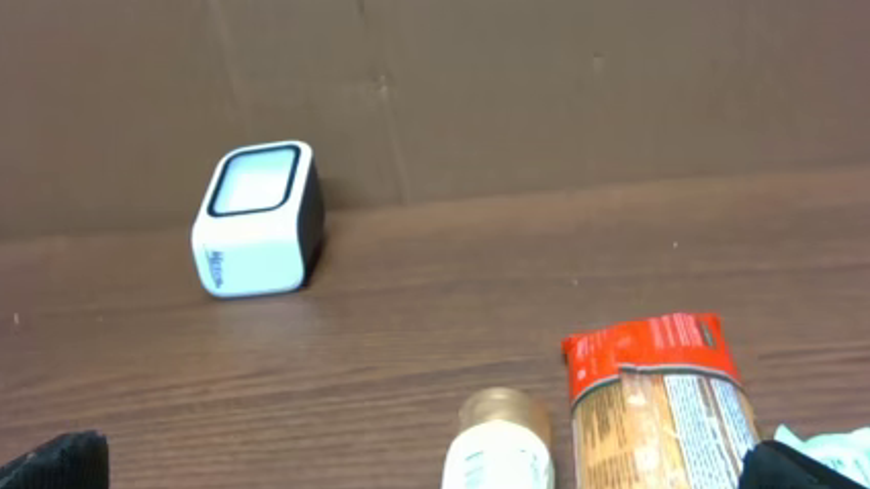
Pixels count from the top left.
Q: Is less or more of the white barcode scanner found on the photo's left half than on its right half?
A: more
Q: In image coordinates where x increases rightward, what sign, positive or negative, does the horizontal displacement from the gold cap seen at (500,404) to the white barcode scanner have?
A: negative
